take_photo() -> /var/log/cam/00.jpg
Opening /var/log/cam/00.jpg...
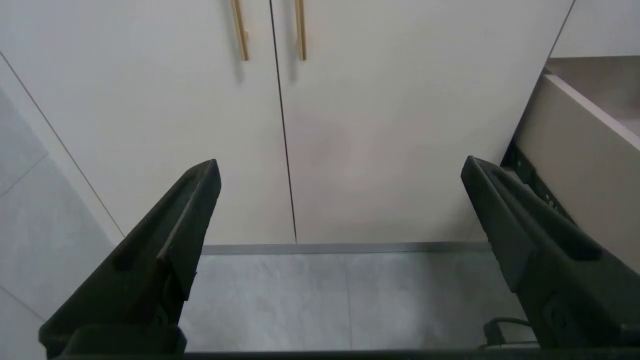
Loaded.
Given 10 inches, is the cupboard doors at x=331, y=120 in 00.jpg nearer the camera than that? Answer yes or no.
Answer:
no
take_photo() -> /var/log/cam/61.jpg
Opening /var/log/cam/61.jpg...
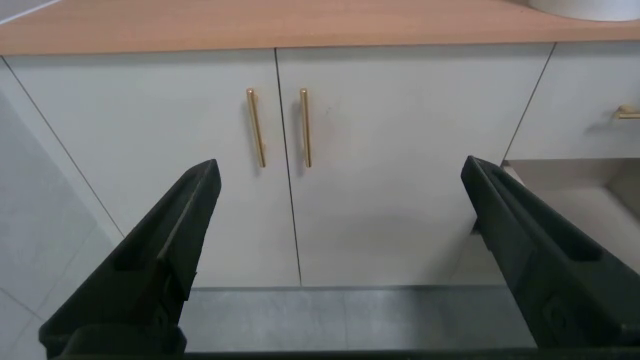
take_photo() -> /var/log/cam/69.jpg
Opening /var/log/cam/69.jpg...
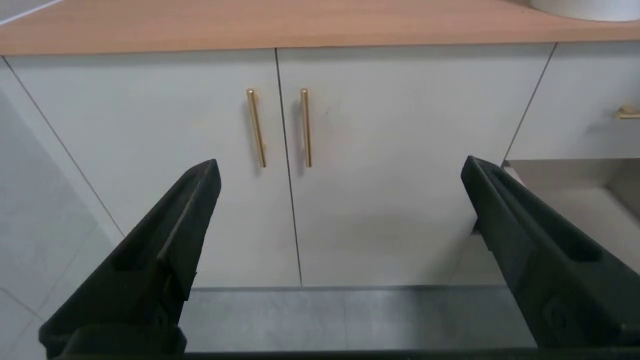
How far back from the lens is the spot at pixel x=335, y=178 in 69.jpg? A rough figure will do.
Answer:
The scene depth at the spot at pixel x=335, y=178 in 69.jpg is 24 inches.
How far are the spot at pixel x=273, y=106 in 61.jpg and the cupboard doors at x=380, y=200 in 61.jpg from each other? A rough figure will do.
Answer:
Measured in 3D, the distance from the spot at pixel x=273, y=106 in 61.jpg to the cupboard doors at x=380, y=200 in 61.jpg is 11 inches.
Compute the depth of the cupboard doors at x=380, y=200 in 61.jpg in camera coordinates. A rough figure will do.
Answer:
Seen from the camera, the cupboard doors at x=380, y=200 in 61.jpg lies at a depth of 26 inches.
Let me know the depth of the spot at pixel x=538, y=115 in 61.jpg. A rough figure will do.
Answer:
Measured from the camera, the spot at pixel x=538, y=115 in 61.jpg is 21 inches away.
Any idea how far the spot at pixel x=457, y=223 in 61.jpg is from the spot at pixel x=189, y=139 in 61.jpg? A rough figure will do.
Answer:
A string stretched from the spot at pixel x=457, y=223 in 61.jpg to the spot at pixel x=189, y=139 in 61.jpg would measure 22 inches.
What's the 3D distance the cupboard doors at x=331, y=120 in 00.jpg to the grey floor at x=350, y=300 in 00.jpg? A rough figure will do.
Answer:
The segment joining the cupboard doors at x=331, y=120 in 00.jpg and the grey floor at x=350, y=300 in 00.jpg has a length of 18 inches.
